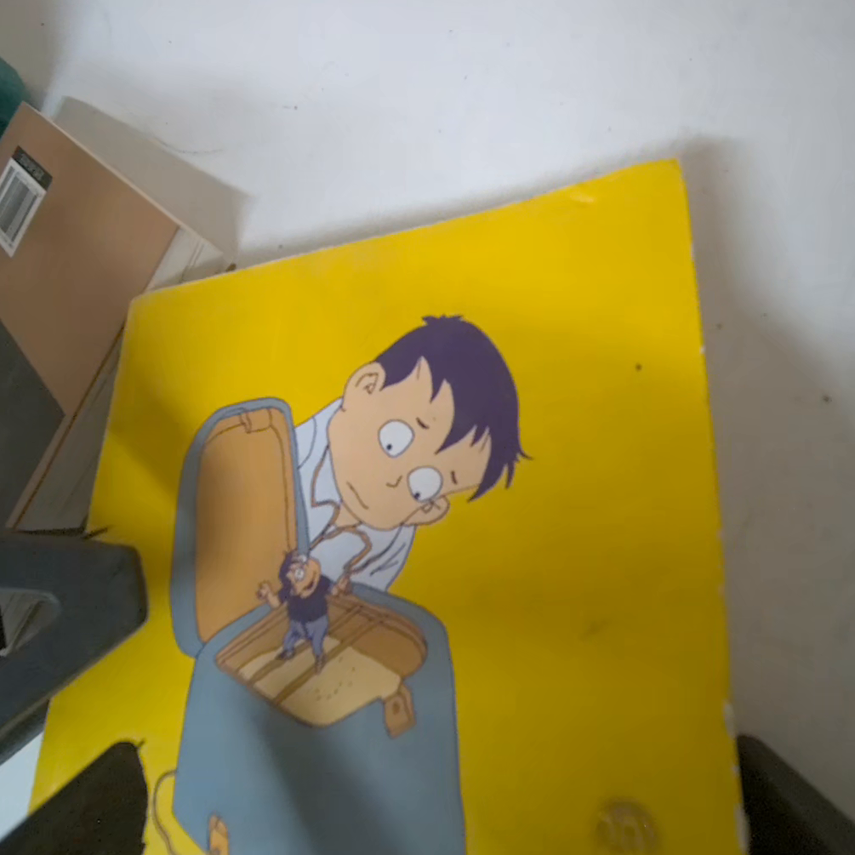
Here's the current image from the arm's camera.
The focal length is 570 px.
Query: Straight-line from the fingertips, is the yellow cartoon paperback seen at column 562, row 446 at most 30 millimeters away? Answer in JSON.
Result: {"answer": false}
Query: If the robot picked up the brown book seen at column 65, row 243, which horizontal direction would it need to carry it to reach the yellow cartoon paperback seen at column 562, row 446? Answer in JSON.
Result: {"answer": "right"}
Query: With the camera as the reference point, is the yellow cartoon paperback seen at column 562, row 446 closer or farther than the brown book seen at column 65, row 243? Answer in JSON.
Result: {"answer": "closer"}
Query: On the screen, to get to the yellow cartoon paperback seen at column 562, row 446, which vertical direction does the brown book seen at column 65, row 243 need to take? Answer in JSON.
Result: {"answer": "down"}
